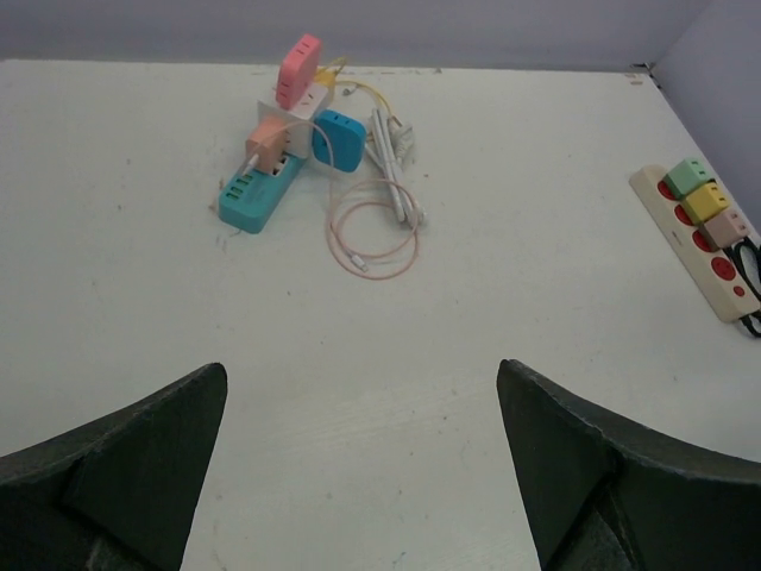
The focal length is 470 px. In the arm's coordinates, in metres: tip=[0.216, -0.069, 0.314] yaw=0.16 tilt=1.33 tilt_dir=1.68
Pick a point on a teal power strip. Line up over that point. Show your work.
Teal power strip: pixel (250, 199)
Where the gripper would land: (299, 473)
Offset right in the picture ≈ -0.077 m
Offset up in the picture ≈ 0.267 m
Picture right, in the arm's axes = (cos(yaw), sin(yaw)) = (cos(0.16), sin(0.16)) = (0.987, 0.159)
Picture up, in the arm's axes = (-sin(yaw), cos(yaw)) = (-0.159, 0.987)
Move = offset right × picture right + offset up × picture up = -0.077 × (0.987, 0.159) + 0.267 × (-0.159, 0.987) = (-0.118, 0.251) m
Target = tip + move = (0.216, -0.069) + (-0.118, 0.251) = (0.098, 0.182) m
Distance to move = √((-0.118)² + 0.251²) = 0.277 m
Lined up before moving (within 0.02 m)? 0.277 ≥ 0.02, so no
